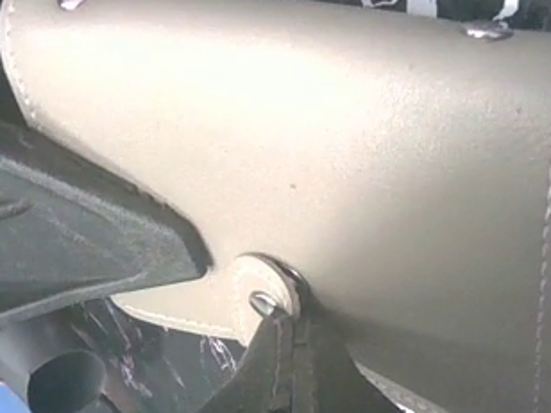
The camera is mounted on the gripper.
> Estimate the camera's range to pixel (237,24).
12.2 centimeters
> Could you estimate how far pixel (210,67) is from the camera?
12.5 centimeters
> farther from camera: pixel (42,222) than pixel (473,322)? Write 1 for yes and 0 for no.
1
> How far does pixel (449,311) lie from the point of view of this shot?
12.1 centimeters
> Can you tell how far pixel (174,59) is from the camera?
12.8 centimeters
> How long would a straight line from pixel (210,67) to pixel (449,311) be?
5.4 centimeters
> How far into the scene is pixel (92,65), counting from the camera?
13.6 centimeters
